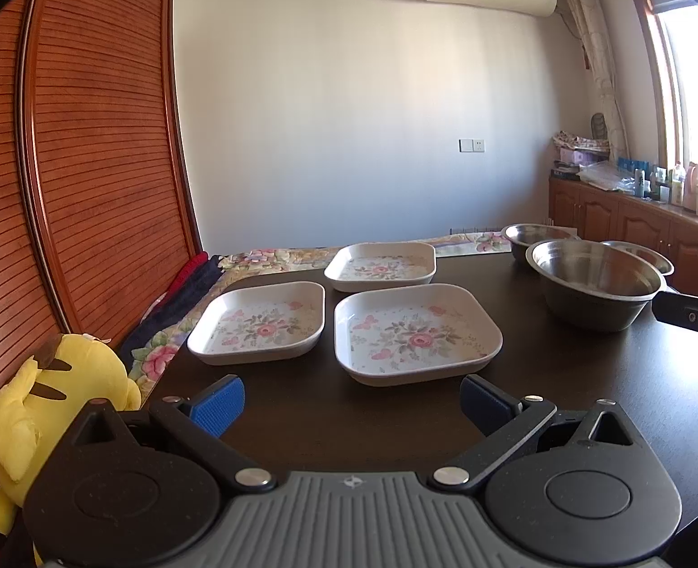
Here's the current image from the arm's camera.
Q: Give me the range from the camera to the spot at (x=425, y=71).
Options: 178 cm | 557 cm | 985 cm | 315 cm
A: 178 cm
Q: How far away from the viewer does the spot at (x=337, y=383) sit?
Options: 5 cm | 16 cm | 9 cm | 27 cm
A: 27 cm
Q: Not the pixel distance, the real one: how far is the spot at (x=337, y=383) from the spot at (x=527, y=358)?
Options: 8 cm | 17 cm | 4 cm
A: 17 cm
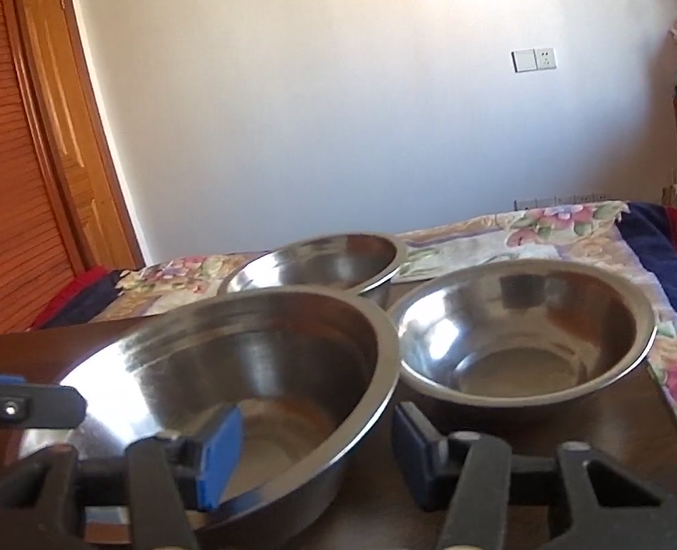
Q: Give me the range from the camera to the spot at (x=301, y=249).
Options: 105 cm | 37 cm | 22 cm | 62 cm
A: 37 cm
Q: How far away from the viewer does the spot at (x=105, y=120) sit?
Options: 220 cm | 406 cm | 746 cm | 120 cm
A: 220 cm
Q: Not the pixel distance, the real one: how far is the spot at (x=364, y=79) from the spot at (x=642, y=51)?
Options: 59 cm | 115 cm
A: 115 cm
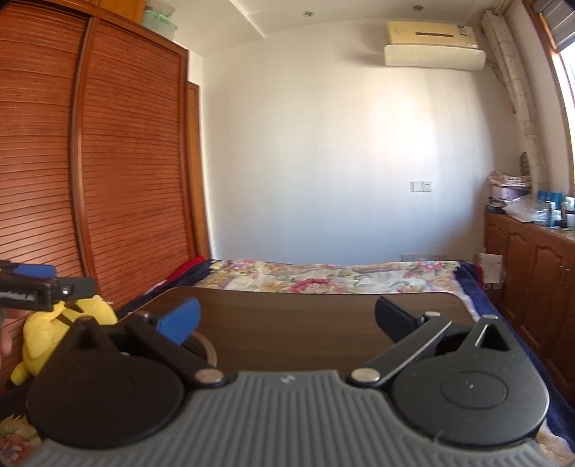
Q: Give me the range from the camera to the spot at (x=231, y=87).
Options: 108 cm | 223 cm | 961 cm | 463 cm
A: 223 cm
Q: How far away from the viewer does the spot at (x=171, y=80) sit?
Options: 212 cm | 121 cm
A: 121 cm
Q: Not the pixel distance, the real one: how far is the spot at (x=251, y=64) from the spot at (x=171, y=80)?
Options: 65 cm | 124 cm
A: 124 cm
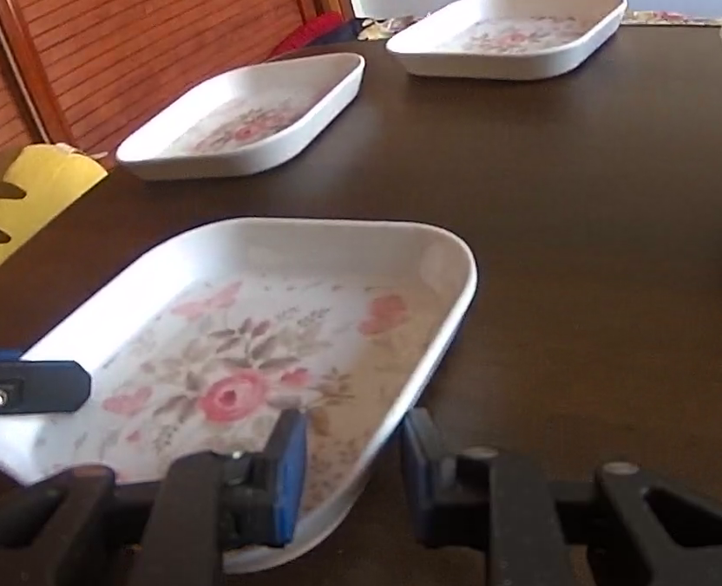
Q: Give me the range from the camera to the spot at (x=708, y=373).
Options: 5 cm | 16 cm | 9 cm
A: 16 cm
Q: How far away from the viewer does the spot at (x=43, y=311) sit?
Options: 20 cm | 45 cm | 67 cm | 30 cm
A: 30 cm
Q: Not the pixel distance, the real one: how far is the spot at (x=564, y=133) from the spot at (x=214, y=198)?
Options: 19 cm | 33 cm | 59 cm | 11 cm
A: 19 cm
